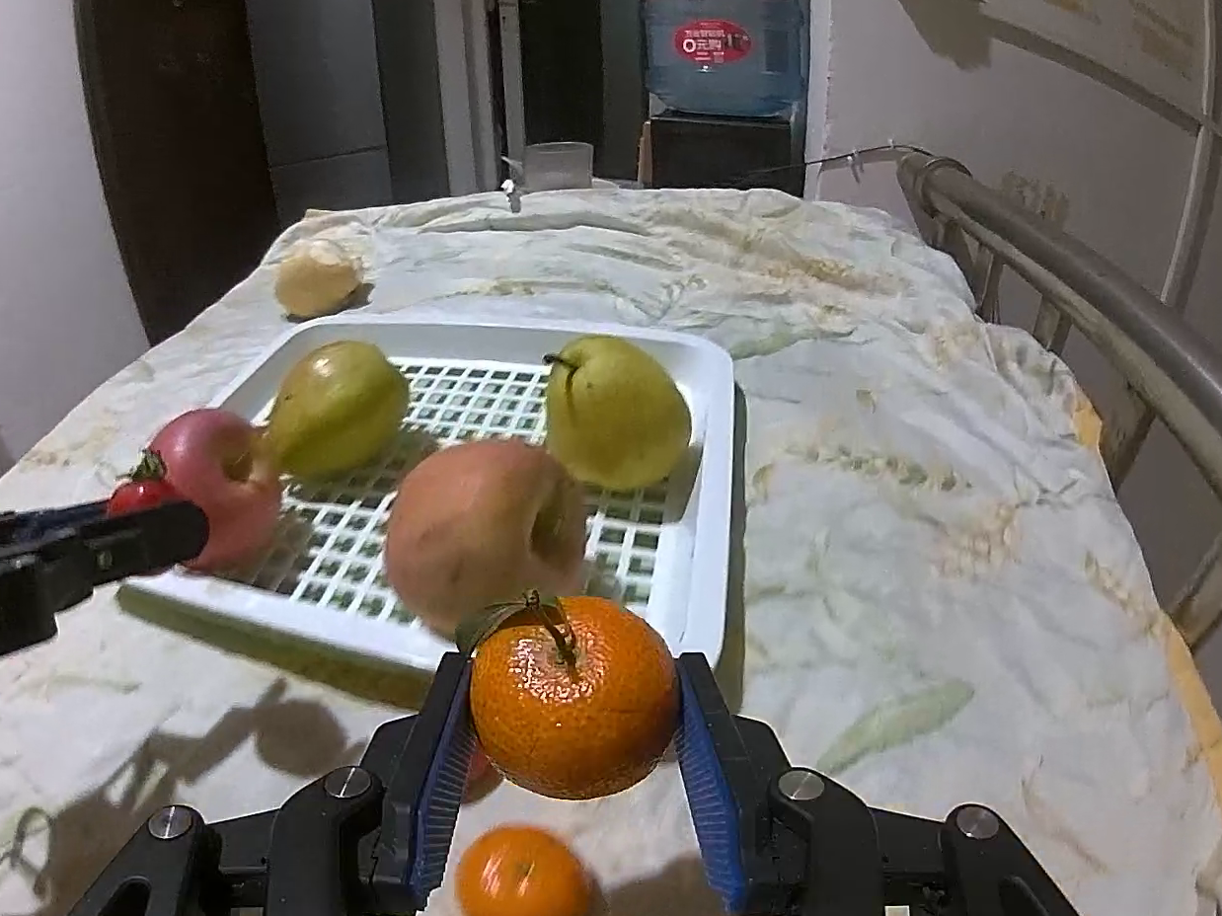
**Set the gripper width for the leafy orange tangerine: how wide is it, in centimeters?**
3.6 cm

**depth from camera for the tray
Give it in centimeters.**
26.6 cm

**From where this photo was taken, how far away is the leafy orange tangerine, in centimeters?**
9.5 cm

